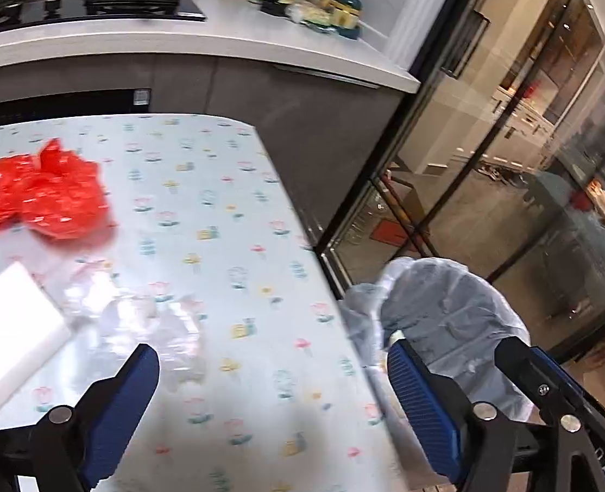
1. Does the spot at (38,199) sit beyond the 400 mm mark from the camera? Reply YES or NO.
NO
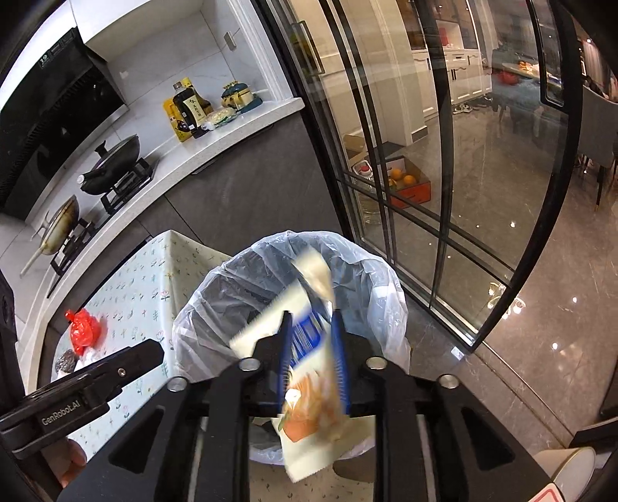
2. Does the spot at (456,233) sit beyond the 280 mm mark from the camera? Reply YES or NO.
YES
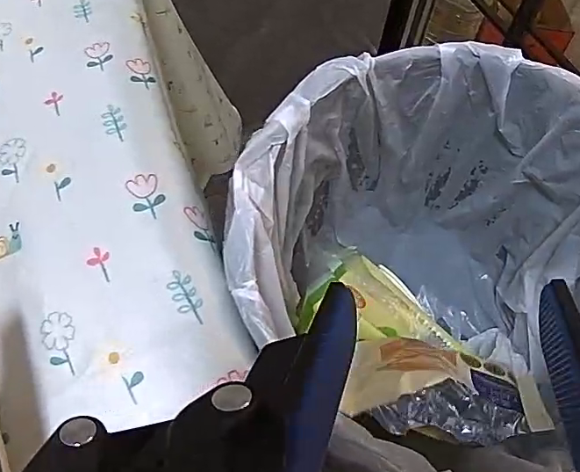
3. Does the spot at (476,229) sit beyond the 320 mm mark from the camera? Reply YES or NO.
YES
